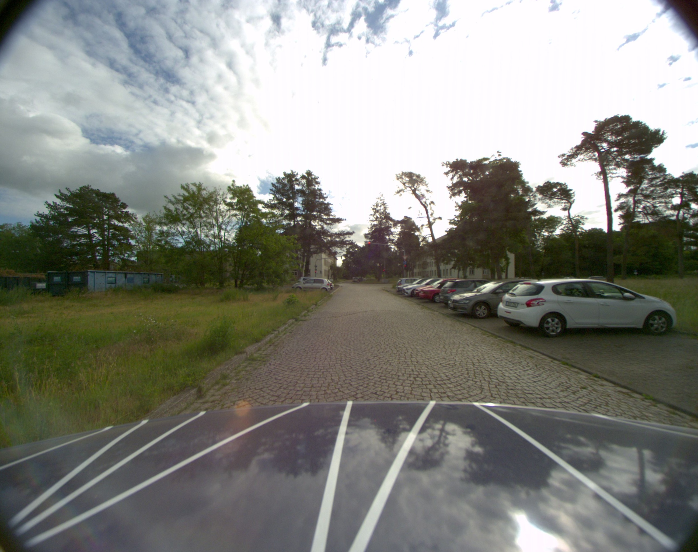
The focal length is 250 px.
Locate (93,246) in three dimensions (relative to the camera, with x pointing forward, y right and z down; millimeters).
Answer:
(41572, -43611, -5403)

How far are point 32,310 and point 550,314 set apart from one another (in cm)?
1991

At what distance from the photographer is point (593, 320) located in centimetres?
613

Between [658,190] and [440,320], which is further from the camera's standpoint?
[658,190]

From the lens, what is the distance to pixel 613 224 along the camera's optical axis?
24610 mm

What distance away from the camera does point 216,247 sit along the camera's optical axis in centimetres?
2288

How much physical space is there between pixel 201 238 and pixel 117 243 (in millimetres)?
39952

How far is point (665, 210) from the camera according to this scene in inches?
1590

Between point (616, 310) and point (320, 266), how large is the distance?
6876cm

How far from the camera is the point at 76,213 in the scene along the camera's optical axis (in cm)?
4219

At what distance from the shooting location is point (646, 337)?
6.18 meters

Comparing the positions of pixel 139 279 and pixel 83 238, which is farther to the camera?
pixel 83 238

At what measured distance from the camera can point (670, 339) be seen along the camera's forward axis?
634 cm

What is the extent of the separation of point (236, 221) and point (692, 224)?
63471 millimetres

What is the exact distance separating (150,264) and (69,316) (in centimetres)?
4860

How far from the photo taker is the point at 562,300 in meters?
6.27

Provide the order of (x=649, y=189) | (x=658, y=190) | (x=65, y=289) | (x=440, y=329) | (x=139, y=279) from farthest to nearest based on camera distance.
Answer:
(x=649, y=189)
(x=658, y=190)
(x=139, y=279)
(x=65, y=289)
(x=440, y=329)

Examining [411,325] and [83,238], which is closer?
[411,325]

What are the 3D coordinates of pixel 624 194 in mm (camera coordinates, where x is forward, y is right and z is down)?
(44662, 50010, -15382)

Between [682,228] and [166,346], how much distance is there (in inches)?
2537

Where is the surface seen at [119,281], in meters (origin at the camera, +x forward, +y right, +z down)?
(17.79, -16.72, 0.17)

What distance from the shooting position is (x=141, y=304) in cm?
1322

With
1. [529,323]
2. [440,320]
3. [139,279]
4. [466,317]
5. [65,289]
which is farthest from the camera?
[139,279]
